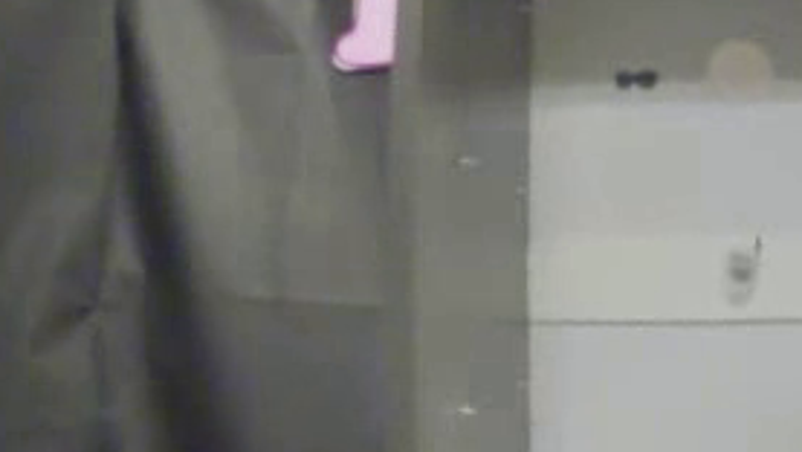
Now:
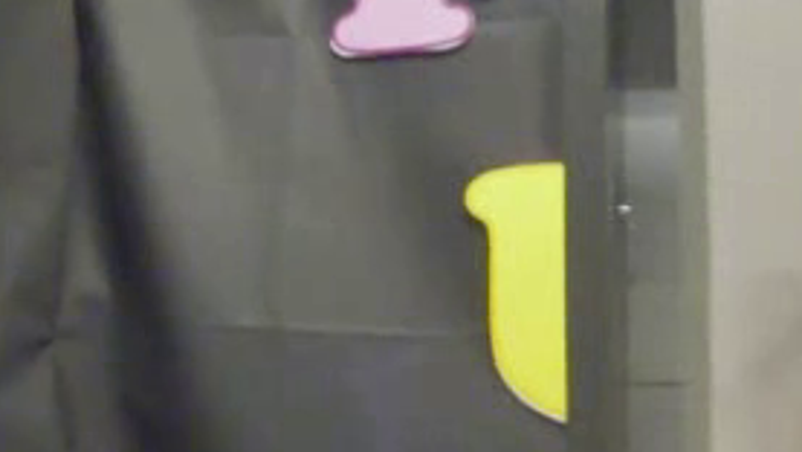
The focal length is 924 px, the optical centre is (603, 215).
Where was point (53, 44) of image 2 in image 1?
[97, 60]
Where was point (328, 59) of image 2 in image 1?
[330, 73]
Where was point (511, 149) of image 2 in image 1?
hidden
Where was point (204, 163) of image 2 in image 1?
[224, 159]
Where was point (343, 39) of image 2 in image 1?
[342, 55]
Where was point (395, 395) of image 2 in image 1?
[379, 355]
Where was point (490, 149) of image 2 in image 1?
hidden
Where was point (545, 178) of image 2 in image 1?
hidden
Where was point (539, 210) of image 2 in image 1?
hidden
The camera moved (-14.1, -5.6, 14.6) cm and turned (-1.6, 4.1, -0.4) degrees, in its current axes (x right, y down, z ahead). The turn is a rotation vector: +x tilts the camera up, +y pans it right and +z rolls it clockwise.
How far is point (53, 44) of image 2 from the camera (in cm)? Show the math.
In image 1: (97, 60)
Lens distortion: too large to triangulate
Depth by eye ≈ 103.6 cm
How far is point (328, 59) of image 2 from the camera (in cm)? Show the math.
In image 1: (330, 73)
Lens distortion: too large to triangulate
Depth by eye ≈ 110.8 cm
